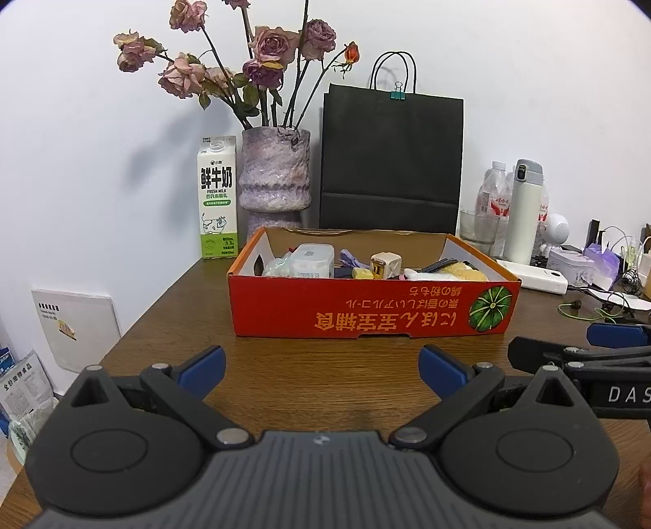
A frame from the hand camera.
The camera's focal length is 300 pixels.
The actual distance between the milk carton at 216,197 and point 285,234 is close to six inches.
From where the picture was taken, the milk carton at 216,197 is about twenty-one inches away.
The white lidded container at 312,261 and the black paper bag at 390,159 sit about twelve inches from each other.
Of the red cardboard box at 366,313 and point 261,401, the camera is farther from the red cardboard box at 366,313.
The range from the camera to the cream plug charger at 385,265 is eighteen inches.
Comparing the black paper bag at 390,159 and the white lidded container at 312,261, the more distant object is the black paper bag.
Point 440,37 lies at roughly twenty inches from the camera.
